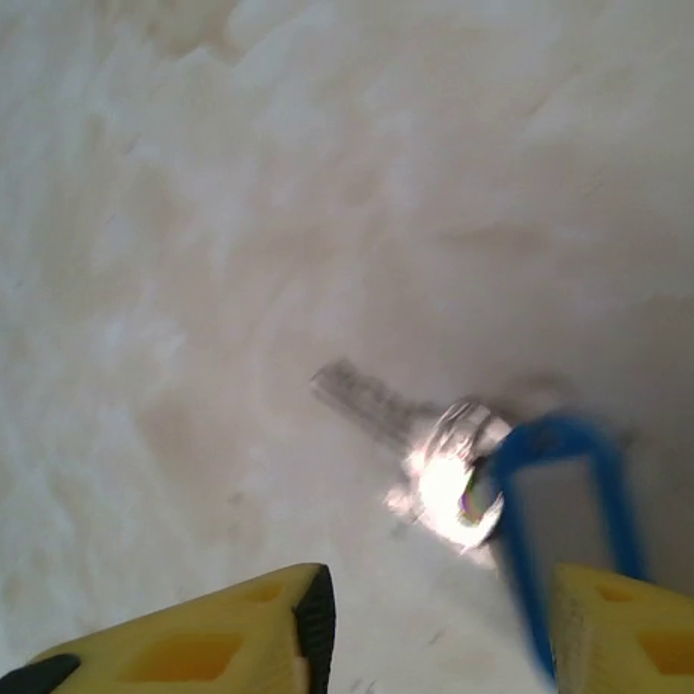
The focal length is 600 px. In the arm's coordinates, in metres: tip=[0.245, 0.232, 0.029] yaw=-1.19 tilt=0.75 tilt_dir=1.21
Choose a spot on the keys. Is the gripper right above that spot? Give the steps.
Keys: at (459, 469)
Going straight down, the gripper lands at: (495, 564)
Error right in the image ~ -0.008 m
Error up in the image ~ 0.016 m
Image right, in the arm's axes = (cos(yaw), sin(yaw)) = (cos(-1.19), sin(-1.19)) = (0.372, -0.928)
Image up, in the arm's axes = (-sin(yaw), cos(yaw)) = (0.928, 0.372)
Move = error right * image right + error up * image up = -0.008 * (0.372, -0.928) + 0.016 * (0.928, 0.372) = (0.012, 0.013) m
Goal = tip + move = (0.245, 0.232) + (0.012, 0.013) = (0.257, 0.245) m
Length of the move = sqrt(0.012**2 + 0.013**2) = 0.018 m
Lined up (within 0.02 m)? 0.018 < 0.02, so yes
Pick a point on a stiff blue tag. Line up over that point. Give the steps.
Stiff blue tag: at (515, 447)
Going straight down, the gripper lands at: (495, 564)
Error right in the image ~ 0.004 m
Error up in the image ~ 0.021 m
Image right, in the arm's axes = (cos(yaw), sin(yaw)) = (cos(-1.19), sin(-1.19)) = (0.372, -0.928)
Image up, in the arm's axes = (-sin(yaw), cos(yaw)) = (0.928, 0.372)
Move = error right * image right + error up * image up = 0.004 * (0.372, -0.928) + 0.021 * (0.928, 0.372) = (0.021, 0.004) m
Goal = tip + move = (0.245, 0.232) + (0.021, 0.004) = (0.266, 0.236) m
Length of the move = sqrt(0.021**2 + 0.004**2) = 0.021 m
Lined up before moving (within 0.02 m)? 0.021 >= 0.02, so no
